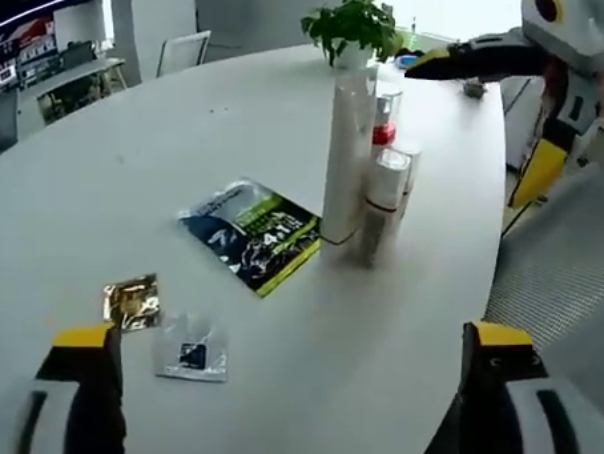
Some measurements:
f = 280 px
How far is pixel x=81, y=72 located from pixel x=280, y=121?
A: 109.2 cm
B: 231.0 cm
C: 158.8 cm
B
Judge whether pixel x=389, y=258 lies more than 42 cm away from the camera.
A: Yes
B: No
B
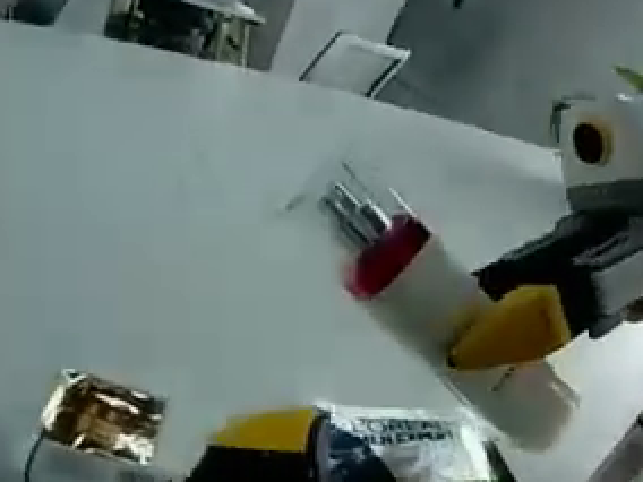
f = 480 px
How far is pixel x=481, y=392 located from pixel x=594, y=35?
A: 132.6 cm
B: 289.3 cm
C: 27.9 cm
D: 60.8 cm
B
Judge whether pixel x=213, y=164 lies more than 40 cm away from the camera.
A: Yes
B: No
A
